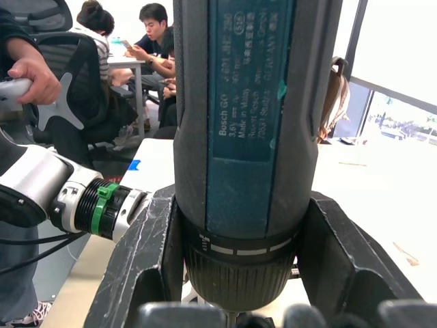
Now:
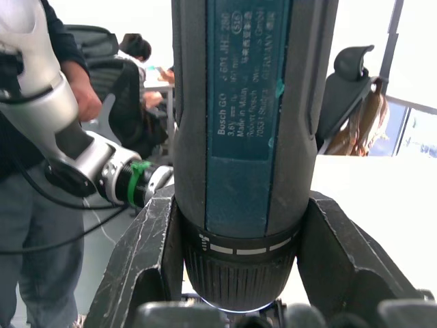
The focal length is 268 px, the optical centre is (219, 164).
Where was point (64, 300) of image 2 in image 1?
[21, 289]
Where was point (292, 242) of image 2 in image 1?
on the gripper
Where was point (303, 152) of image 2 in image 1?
on the gripper
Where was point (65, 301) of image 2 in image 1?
[22, 290]
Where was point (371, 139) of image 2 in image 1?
[332, 120]
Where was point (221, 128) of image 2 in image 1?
moved
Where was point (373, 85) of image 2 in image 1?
[334, 66]
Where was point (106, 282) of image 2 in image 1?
on the gripper
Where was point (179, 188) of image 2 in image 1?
on the gripper
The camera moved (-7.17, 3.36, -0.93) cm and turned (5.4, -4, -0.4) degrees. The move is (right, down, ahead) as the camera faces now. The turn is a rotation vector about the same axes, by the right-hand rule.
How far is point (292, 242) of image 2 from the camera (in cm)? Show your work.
Match in image 1: it moves with the camera, so can't triangulate
Estimated depth ≈ 7.8 cm
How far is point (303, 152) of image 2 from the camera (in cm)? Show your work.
Match in image 1: it moves with the camera, so can't triangulate
Estimated depth ≈ 6.3 cm
